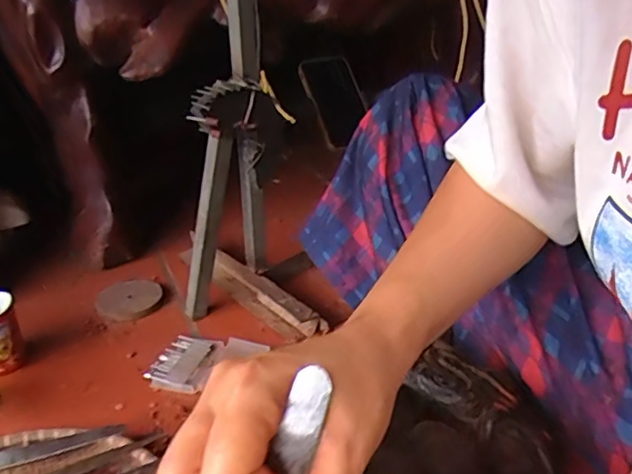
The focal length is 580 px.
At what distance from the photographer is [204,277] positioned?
0.843 metres

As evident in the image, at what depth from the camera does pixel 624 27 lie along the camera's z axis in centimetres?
24.3

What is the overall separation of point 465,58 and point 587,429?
82.9cm

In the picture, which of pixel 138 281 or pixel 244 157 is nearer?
pixel 244 157

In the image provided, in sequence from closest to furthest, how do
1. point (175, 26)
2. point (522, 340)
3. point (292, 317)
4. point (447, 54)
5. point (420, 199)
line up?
point (522, 340), point (420, 199), point (292, 317), point (175, 26), point (447, 54)

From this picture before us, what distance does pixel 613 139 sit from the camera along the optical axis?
26.8 cm

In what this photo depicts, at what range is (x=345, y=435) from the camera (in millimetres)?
236

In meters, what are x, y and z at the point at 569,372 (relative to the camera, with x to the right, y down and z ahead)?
(0.177, 0.095, 0.403)

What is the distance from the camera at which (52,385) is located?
0.741 m

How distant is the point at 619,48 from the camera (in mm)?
246

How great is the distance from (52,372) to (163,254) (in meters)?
0.312

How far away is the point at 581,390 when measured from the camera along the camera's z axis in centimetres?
39.1

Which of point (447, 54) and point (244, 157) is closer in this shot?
point (244, 157)

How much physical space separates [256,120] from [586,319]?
0.493m

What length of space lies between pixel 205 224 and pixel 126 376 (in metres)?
0.227

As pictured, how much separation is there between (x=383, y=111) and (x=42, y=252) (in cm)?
79.9

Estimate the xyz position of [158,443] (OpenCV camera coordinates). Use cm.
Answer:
(-16.9, 22.3, 62.1)

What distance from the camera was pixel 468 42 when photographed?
1.059 m

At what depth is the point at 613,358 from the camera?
38.5 centimetres

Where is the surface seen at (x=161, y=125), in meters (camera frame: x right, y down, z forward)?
(-0.296, -0.214, 1.105)

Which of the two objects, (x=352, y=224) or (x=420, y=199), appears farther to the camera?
(x=352, y=224)

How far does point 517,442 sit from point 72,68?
2.871 feet

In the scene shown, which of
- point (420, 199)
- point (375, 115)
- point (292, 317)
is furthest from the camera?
point (292, 317)
